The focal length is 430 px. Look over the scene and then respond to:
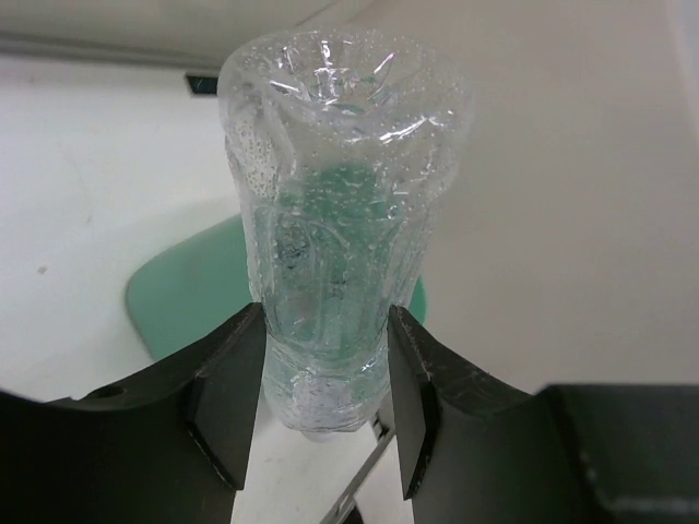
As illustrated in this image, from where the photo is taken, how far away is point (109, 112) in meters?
0.52

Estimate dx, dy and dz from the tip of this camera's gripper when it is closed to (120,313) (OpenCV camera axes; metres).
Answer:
(-0.243, 0.037, 0.330)

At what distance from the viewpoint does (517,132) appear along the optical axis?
60.1 centimetres

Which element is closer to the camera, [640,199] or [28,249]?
[28,249]

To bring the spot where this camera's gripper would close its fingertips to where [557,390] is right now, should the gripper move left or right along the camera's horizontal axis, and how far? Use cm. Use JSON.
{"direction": "right", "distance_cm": 2.4}

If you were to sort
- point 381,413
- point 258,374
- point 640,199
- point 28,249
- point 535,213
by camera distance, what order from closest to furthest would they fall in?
point 258,374, point 28,249, point 640,199, point 535,213, point 381,413

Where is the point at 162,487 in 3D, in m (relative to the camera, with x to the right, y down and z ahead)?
(-0.028, 0.035, 0.068)

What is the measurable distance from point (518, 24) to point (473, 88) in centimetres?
9.4

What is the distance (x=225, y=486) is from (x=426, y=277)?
674mm

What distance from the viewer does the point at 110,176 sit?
0.50 m

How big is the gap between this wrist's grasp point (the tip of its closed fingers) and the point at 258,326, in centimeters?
2.7

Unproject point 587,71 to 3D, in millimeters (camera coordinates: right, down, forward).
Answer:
(311, -246, 536)

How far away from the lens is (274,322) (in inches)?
6.14

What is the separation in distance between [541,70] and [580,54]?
4.7 centimetres

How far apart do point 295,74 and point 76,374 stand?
42.9cm

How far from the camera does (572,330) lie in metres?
0.64

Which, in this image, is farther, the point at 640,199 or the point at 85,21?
the point at 640,199

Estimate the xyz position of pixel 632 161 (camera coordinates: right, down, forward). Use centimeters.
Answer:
(36.8, -13.3, 53.5)

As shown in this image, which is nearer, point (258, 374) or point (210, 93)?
point (258, 374)

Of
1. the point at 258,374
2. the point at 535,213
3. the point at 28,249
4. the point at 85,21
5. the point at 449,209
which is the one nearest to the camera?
the point at 258,374

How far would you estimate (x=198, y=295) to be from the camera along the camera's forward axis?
400 mm

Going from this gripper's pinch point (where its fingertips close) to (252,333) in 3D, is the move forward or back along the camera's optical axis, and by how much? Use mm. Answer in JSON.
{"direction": "back", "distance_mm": 25}

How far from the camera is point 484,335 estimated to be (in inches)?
28.38

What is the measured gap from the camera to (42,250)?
0.43 meters

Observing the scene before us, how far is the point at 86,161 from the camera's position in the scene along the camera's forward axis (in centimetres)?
48.4

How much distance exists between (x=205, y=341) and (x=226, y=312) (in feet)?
0.93
